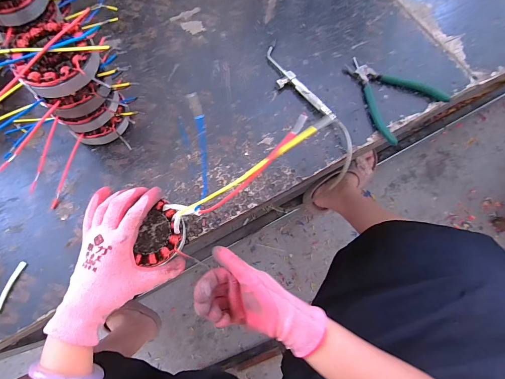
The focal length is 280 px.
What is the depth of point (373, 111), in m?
0.42
